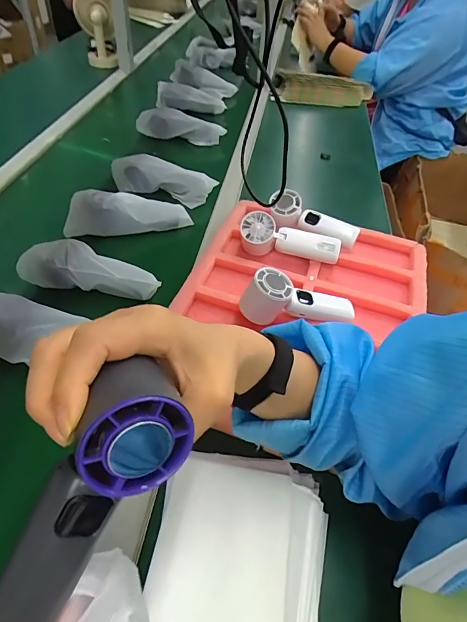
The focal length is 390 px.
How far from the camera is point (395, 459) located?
0.967 ft

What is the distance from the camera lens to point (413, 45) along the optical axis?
3.767 ft

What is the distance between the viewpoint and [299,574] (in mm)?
355

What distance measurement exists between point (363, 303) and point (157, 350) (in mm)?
429

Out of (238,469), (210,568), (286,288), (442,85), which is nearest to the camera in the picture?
(210,568)

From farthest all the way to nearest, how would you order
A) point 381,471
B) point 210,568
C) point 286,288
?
point 286,288 > point 210,568 > point 381,471

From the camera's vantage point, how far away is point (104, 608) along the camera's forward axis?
0.23 m

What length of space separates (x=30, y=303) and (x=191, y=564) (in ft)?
1.13

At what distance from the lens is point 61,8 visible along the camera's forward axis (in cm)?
159.5

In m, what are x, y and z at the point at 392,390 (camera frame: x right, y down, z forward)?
(0.124, 0.062, 0.307)

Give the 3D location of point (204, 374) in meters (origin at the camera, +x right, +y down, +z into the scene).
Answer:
(-0.016, 0.036, 0.222)

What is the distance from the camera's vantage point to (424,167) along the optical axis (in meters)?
1.42

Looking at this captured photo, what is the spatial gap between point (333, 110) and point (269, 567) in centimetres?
114.5

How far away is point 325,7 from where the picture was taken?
1211 mm

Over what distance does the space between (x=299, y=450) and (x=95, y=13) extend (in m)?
1.26

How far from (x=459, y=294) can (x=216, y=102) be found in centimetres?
87.5

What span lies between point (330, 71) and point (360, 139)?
29.6cm

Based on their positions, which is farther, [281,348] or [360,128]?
[360,128]

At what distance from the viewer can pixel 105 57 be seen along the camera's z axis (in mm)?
1162

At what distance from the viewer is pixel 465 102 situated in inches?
53.44

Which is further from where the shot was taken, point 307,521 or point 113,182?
point 113,182

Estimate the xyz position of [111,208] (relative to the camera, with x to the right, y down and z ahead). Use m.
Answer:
(-0.195, -0.164, 0.631)

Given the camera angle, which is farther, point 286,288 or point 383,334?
point 383,334
